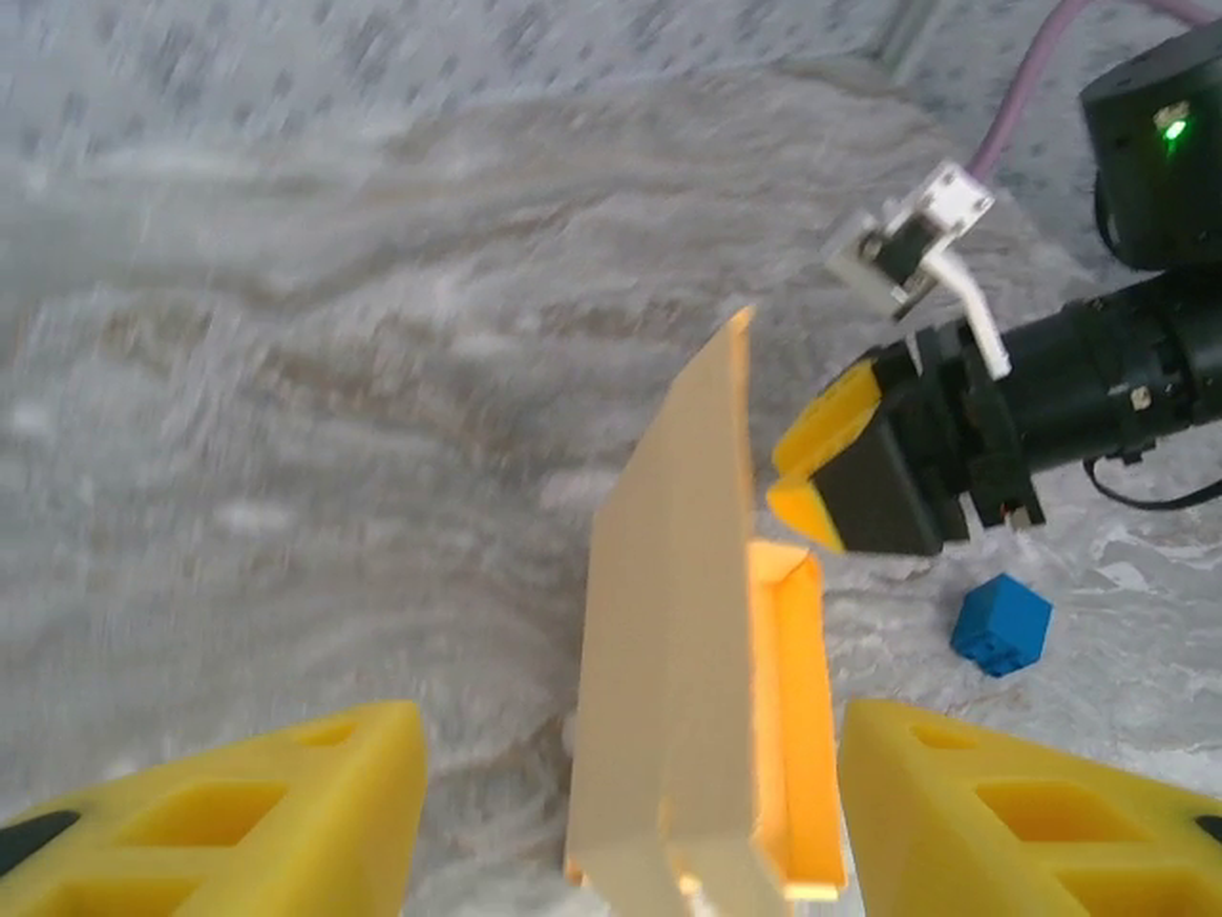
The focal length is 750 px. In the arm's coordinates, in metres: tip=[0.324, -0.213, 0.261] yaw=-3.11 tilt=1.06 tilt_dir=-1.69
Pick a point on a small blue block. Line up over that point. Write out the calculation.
Small blue block: pixel (999, 635)
Where the gripper would land: (465, 888)
Offset right in the image ≈ 0.254 m
Offset up in the image ≈ 0.117 m
Image right, in the arm's axes = (cos(yaw), sin(yaw)) = (cos(-3.11), sin(-3.11)) = (-1.000, -0.032)
Image up, in the arm's axes = (-sin(yaw), cos(yaw)) = (0.032, -1.000)
Move = offset right × image right + offset up × image up = 0.254 × (-1.000, -0.032) + 0.117 × (0.032, -1.000) = (-0.250, -0.125) m
Goal = tip + move = (0.324, -0.213) + (-0.250, -0.125) = (0.074, -0.338) m
Length of the move = √((-0.250)² + (-0.125)²) = 0.280 m
Lined up before the move (within 0.02 m)? 0.280 ≥ 0.02, so no
